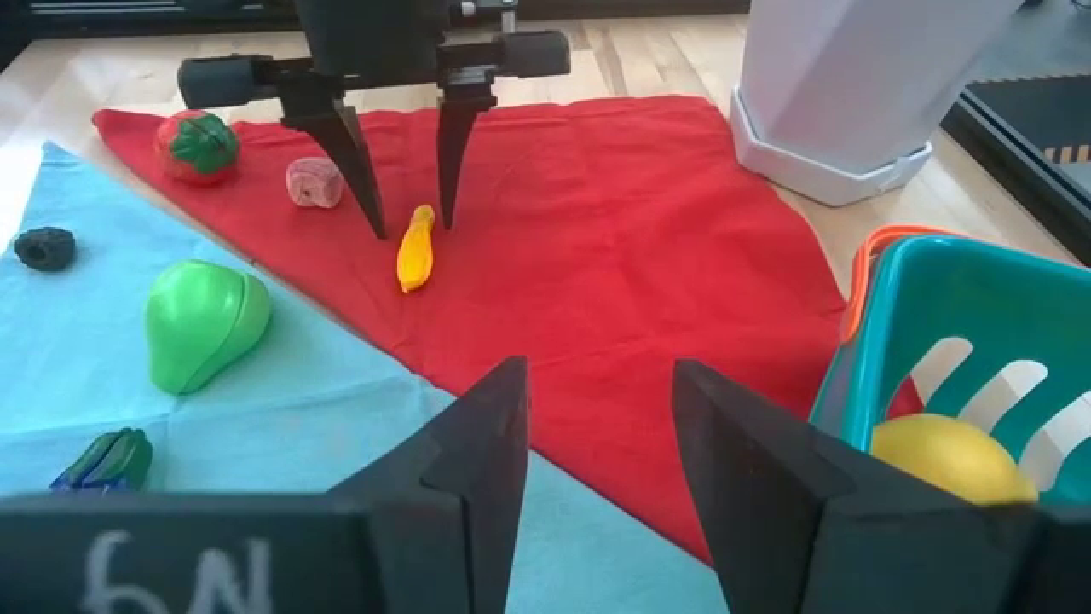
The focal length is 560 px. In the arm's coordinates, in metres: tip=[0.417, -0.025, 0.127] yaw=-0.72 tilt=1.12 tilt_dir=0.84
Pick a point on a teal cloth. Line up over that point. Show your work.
Teal cloth: pixel (300, 415)
Spot straight below the gripper: (565, 596)
Offset right in the picture: about -0.118 m
Offset up in the picture: about 0.072 m
Picture right, in the arm's axes = (cos(yaw), sin(yaw)) = (cos(-0.72), sin(-0.72)) = (0.752, -0.659)
Picture up, in the arm's axes = (-sin(yaw), cos(yaw)) = (0.659, 0.752)
Move = offset right * picture right + offset up * picture up = -0.118 * (0.752, -0.659) + 0.072 * (0.659, 0.752) = (-0.041, 0.132) m
New position = tip + move = (0.417, -0.025) + (-0.041, 0.132) = (0.376, 0.107) m
Distance to move = sqrt((-0.041)^2 + 0.132^2) = 0.138 m
Already lined up (within 0.02 m)? 0.138 >= 0.02, so no
